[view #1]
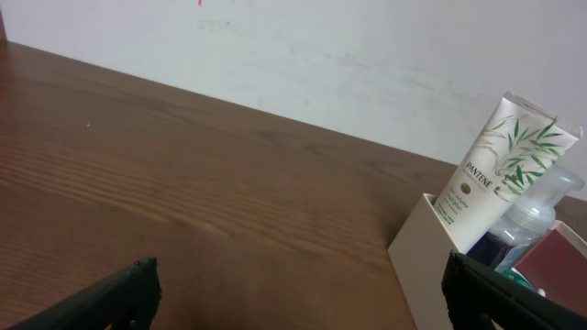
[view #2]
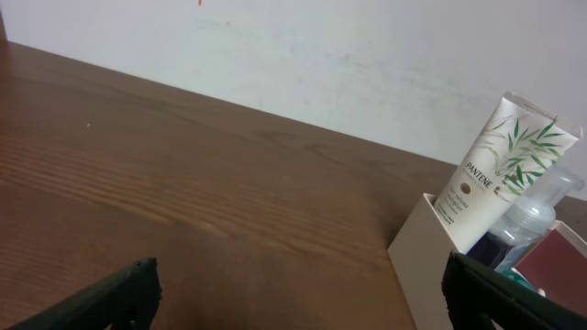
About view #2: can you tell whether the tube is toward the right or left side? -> Right.
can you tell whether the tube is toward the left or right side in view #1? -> Right.
